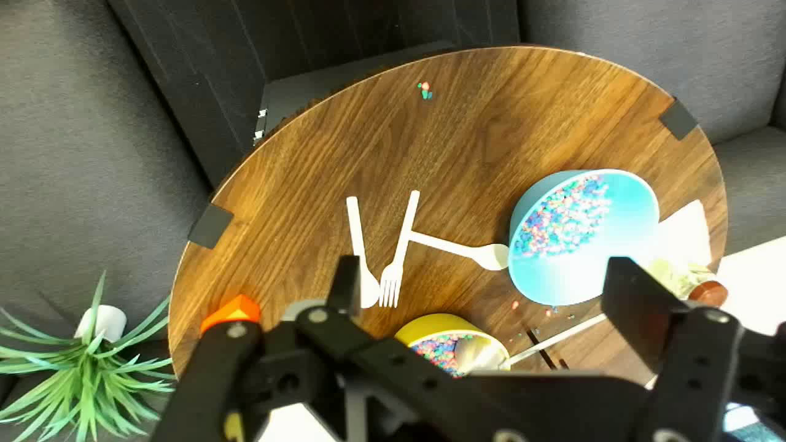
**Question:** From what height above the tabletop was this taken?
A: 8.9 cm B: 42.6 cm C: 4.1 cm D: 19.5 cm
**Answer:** B

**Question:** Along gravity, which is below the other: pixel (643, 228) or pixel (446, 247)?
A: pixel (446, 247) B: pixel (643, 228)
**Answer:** A

